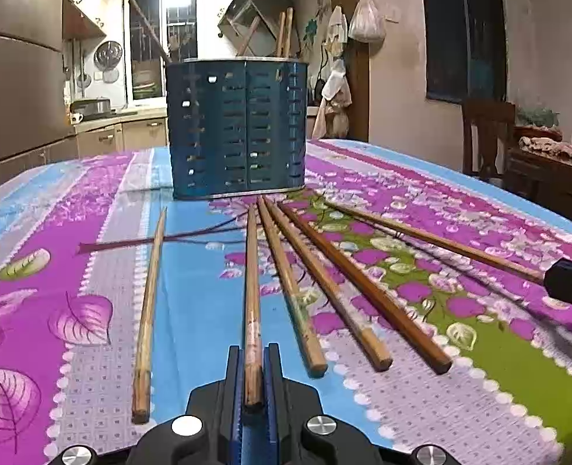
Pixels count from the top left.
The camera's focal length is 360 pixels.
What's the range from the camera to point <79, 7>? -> 184.2 centimetres
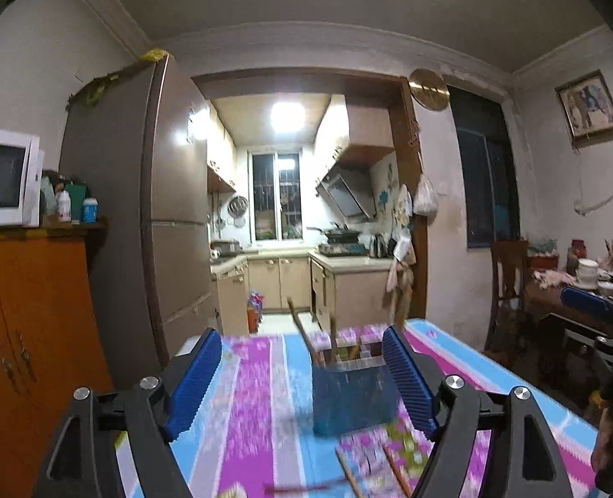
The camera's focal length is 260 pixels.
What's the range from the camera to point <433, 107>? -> 151.5 centimetres
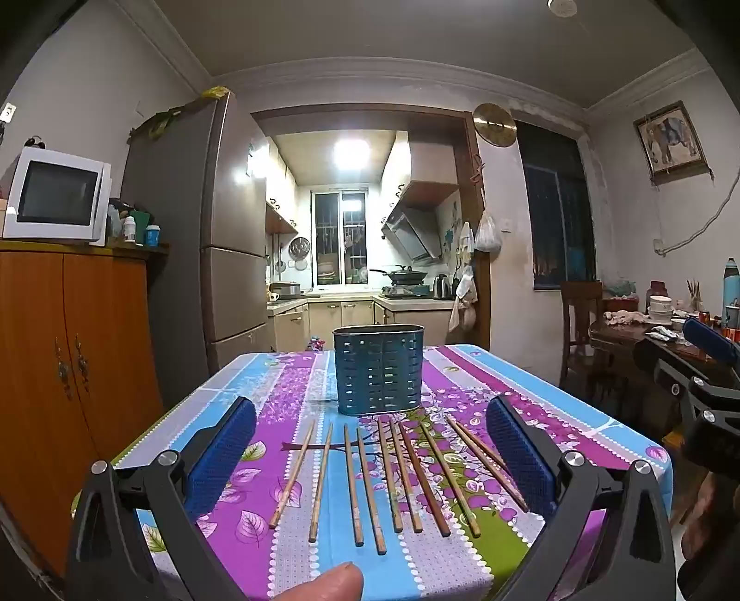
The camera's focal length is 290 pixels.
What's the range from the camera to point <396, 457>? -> 33.4 centimetres
